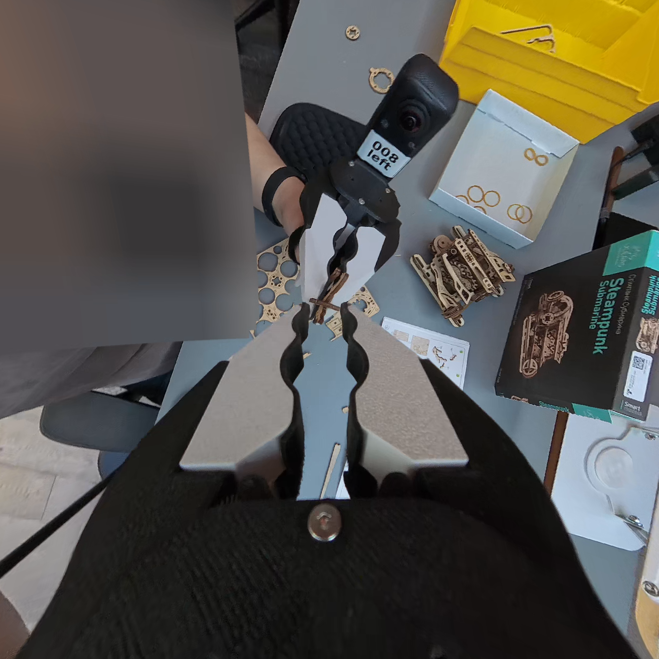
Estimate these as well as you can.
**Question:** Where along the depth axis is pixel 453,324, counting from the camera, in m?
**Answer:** 0.423 m

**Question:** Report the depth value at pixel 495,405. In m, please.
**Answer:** 0.427 m

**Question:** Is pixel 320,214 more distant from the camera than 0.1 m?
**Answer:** yes

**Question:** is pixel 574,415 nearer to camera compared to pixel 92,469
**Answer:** yes

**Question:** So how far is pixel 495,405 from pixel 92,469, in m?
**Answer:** 1.348 m

